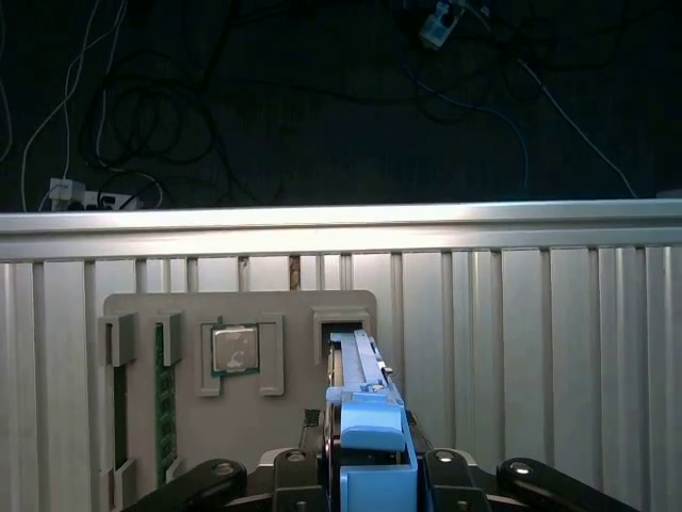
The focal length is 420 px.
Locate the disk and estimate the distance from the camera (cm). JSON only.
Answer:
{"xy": [360, 368], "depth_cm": 16.9}

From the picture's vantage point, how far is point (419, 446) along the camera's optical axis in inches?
4.64

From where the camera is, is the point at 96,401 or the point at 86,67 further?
the point at 86,67

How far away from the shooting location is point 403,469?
0.352 feet

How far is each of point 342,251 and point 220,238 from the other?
0.315 feet

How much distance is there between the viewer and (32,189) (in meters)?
1.139

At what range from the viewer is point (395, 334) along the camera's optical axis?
0.332 m

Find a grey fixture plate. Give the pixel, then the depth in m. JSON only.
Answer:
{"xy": [192, 437], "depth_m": 0.319}

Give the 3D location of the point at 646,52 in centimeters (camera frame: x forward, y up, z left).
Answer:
(116.6, 58.4, -85.4)

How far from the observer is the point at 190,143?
45.02 inches

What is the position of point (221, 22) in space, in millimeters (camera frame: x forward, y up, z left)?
(1139, 651, 327)

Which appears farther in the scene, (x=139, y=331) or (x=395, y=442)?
(x=139, y=331)

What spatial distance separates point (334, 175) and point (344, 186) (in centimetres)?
4.1

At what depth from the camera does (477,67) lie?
116.0cm

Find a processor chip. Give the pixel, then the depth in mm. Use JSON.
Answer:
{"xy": [234, 350], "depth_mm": 311}

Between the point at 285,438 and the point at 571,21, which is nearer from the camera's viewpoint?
the point at 285,438

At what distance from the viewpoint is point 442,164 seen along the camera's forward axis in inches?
45.72

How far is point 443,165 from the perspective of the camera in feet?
3.811

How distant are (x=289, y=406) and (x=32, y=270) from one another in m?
0.225

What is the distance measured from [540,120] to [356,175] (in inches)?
21.24
